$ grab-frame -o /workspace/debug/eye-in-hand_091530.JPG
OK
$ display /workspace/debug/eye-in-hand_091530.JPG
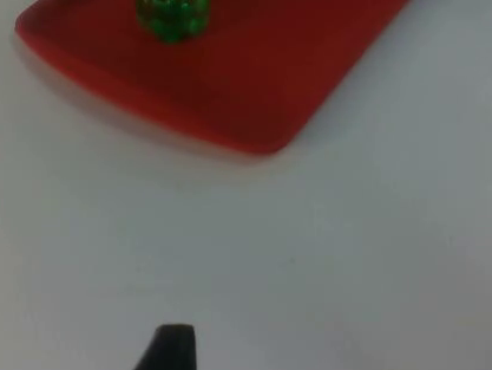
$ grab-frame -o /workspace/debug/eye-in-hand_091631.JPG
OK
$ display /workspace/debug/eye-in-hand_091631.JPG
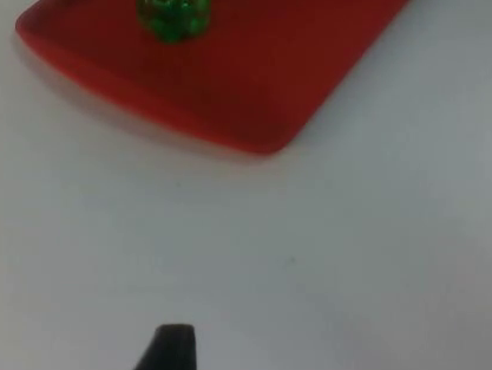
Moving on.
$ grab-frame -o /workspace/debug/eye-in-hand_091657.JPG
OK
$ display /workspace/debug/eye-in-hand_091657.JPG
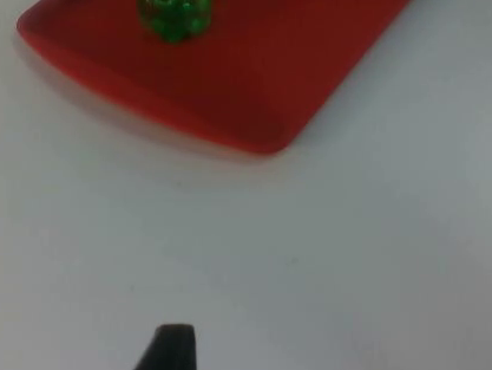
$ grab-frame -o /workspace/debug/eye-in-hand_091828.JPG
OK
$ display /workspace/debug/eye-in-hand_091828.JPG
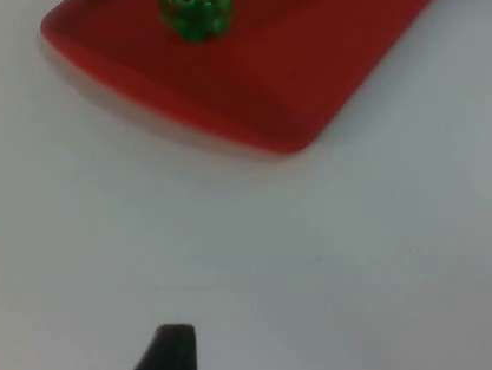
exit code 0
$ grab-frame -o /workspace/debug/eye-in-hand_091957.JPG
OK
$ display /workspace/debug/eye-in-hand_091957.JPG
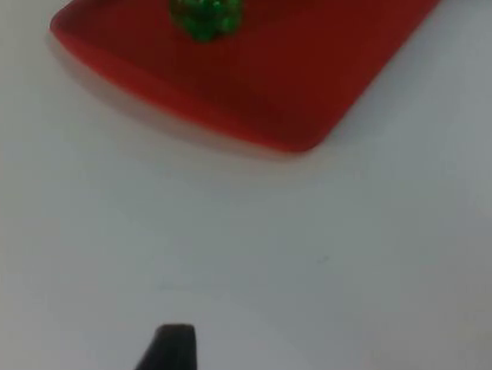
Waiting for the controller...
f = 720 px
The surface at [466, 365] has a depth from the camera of 42.1 cm.
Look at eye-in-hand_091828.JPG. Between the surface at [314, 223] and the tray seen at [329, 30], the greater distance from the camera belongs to the tray seen at [329, 30].
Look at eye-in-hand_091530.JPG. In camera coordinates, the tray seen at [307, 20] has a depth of 61.2 cm.
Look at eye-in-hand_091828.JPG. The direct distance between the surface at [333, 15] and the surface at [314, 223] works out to 21.5 cm.
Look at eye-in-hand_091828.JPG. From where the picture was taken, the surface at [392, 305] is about 44.5 cm away.
